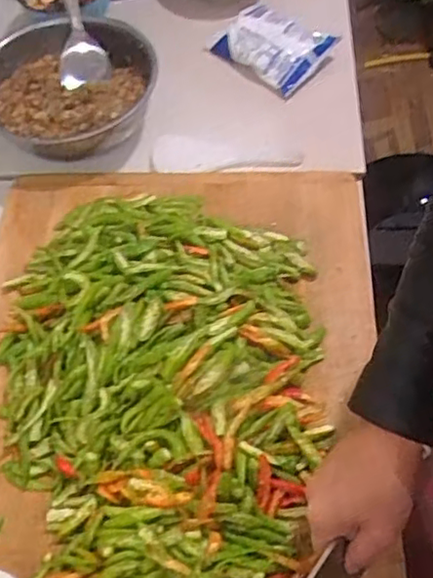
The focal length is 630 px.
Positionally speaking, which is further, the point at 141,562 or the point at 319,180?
the point at 319,180

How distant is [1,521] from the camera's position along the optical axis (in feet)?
1.992

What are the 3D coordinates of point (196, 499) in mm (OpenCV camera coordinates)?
(-17, 180, 553)

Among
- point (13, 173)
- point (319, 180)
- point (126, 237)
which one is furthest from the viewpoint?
point (13, 173)

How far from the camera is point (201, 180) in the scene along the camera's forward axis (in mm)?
800

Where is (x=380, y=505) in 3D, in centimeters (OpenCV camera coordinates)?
(11.5, 15.1, 44.3)

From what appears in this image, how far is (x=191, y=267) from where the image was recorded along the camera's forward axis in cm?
68.3

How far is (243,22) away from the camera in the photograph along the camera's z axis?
91.4 centimetres

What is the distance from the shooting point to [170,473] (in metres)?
0.569

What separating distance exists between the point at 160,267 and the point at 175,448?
0.618 feet

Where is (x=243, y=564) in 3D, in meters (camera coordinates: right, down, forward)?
(0.023, 0.235, 0.549)

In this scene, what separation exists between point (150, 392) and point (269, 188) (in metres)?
0.319

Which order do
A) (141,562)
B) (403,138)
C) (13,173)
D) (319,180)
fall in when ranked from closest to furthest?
(141,562)
(319,180)
(13,173)
(403,138)

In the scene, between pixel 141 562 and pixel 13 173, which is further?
pixel 13 173

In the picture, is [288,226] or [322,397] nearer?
[322,397]

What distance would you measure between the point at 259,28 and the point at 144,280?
0.461 metres

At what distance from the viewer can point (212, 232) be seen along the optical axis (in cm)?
71.2

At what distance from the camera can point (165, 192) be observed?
0.777m

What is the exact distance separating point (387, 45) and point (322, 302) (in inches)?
71.31

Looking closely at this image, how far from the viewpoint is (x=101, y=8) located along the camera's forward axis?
3.036 feet

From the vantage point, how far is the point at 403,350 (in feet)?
1.479

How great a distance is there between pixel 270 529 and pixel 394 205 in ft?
3.898

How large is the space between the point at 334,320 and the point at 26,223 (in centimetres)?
40.3
